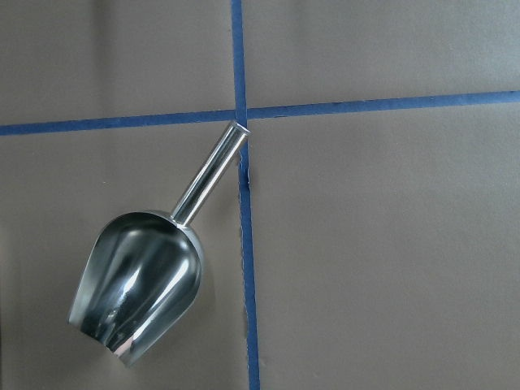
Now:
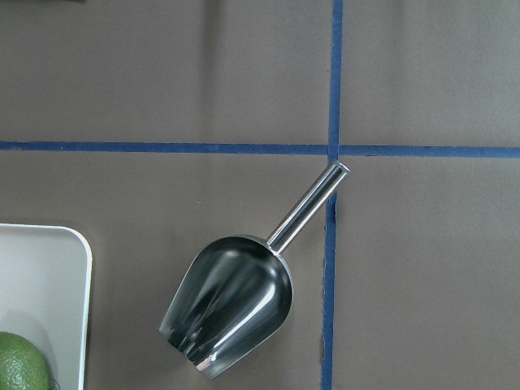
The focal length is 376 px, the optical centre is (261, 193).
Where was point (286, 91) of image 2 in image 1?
[187, 55]
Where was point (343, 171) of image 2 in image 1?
[241, 132]
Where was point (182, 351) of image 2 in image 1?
[99, 339]
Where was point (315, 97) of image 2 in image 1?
[218, 59]
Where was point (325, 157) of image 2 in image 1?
[233, 122]
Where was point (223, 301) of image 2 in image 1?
[132, 282]
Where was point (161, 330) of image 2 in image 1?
[70, 320]
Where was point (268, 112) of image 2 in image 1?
[170, 79]
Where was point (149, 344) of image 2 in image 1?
[65, 337]
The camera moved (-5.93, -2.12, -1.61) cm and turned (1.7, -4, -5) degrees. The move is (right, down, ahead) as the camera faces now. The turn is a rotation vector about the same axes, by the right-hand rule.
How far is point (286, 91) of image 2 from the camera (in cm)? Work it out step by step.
Same point in image 1: (187, 55)
Lens distortion: small
With the camera's turn undone = (187, 55) rotated by (-1.7, 4, 5) degrees = (226, 64)
Shift in x = 226 − 286 = -60 px
Pixels from centre = 226 − 261 = -35 px
Depth = (focal length × move right − pixels from centre × move ahead) / shift = (376 × (-5.93) − (-35) × (-1.61)) / (-60) = (-2229.68 − 56.35) / (-60) = -2286.03 / (-60) = 38.1 cm
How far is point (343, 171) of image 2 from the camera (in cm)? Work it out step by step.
Same point in image 1: (241, 132)
Lens distortion: small
With the camera's turn undone = (241, 132) rotated by (-1.7, 4, 5) degrees = (272, 143)
Shift in x = 272 − 343 = -71 px
Pixels from centre = 272 − 261 = 11 px
Depth = (focal length × move right − pixels from centre × move ahead) / shift = (376 × (-5.93) − 11 × (-1.61)) / (-71) = (-2229.68 − (-17.71)) / (-71) = -2211.97 / (-71) = 31.2 cm
